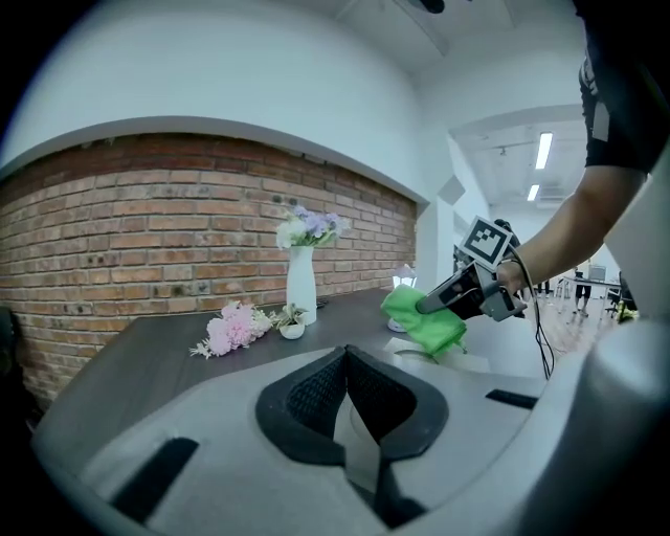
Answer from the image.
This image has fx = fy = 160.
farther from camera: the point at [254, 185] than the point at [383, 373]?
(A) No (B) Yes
(B)
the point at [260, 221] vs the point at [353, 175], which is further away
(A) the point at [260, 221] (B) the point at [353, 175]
(B)
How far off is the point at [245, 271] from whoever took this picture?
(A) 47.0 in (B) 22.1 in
(B)
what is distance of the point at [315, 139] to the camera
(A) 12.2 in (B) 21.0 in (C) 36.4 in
(B)
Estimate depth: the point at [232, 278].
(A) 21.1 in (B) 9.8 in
(A)
